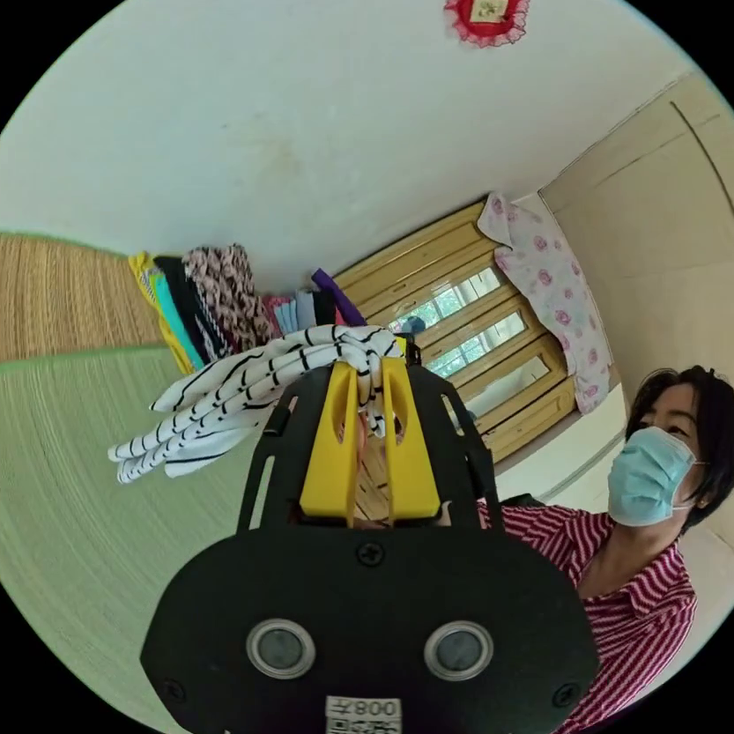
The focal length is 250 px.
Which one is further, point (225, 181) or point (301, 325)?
point (301, 325)

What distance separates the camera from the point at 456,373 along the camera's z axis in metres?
1.600

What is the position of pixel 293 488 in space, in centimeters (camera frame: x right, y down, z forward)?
(-2.1, 3.5, 6.5)

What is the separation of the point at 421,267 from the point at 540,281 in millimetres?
828

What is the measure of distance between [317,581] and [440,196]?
5.101ft

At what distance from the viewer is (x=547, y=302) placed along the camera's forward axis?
4.467ft

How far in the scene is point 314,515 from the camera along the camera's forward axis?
6.2 centimetres

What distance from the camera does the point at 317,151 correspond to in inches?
21.91

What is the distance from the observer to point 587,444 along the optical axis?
60.13 inches

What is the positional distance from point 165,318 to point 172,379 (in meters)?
0.166

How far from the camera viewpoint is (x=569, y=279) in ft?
4.433

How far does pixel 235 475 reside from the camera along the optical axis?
0.552 m

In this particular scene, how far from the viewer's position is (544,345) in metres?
1.487

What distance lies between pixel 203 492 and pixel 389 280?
146.5 centimetres

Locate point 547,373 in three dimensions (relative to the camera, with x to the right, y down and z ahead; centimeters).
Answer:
(127.7, 4.4, 147.7)

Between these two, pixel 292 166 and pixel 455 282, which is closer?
pixel 292 166

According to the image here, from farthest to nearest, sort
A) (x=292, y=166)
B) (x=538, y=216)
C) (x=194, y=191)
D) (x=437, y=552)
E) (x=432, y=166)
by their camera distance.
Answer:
(x=538, y=216) → (x=432, y=166) → (x=292, y=166) → (x=194, y=191) → (x=437, y=552)

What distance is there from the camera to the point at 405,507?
0.062 meters

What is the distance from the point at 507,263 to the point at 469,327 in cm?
50.2

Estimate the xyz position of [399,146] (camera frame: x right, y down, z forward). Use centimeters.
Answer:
(11.1, -77.3, 66.0)

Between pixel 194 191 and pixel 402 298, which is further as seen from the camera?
pixel 402 298

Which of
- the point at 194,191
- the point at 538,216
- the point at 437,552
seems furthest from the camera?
the point at 538,216

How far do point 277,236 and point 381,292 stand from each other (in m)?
0.804
